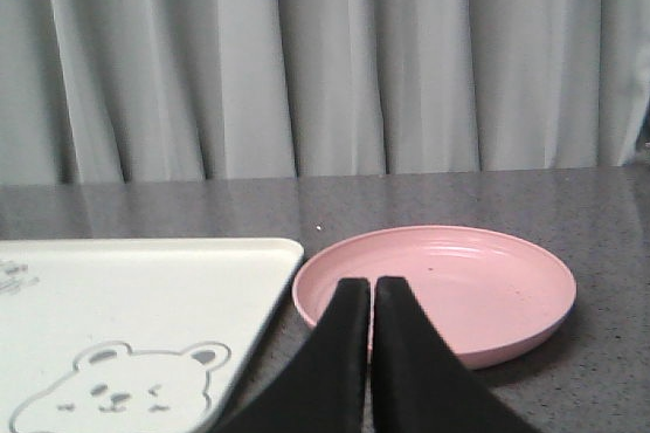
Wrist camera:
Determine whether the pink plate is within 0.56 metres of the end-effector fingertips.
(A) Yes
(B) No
A
